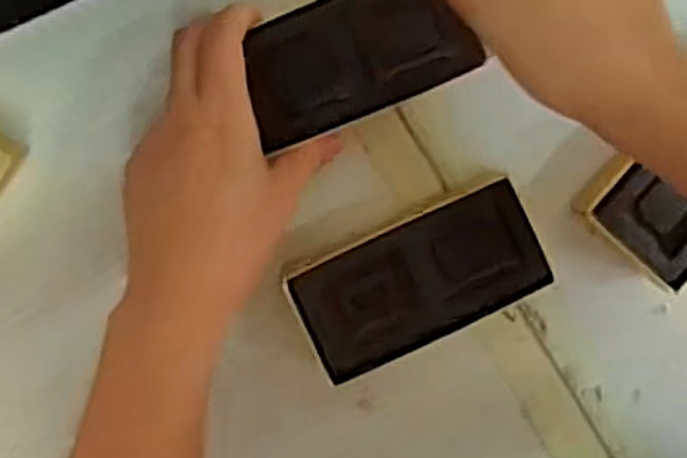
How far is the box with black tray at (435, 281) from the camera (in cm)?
42.8
